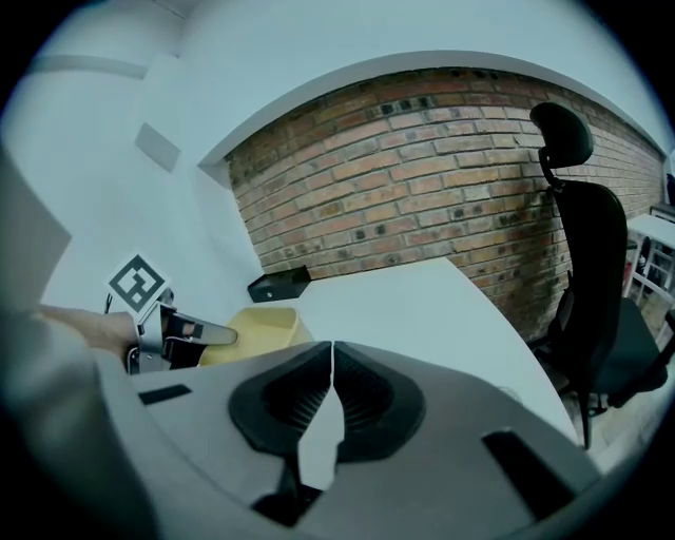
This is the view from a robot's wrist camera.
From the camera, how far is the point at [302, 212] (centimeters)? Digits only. 60.9
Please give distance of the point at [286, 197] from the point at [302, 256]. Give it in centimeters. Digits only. 25.5
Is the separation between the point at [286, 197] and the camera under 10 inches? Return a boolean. false
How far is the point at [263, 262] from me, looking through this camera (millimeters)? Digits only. 743
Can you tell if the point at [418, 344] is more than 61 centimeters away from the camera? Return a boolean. false
